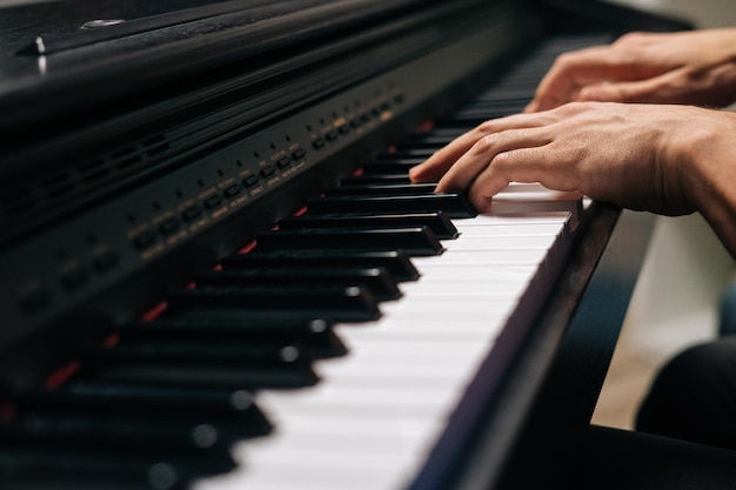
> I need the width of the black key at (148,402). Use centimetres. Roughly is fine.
1 cm
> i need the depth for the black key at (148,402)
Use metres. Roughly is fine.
0.48 m
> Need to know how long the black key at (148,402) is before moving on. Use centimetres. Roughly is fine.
8 cm
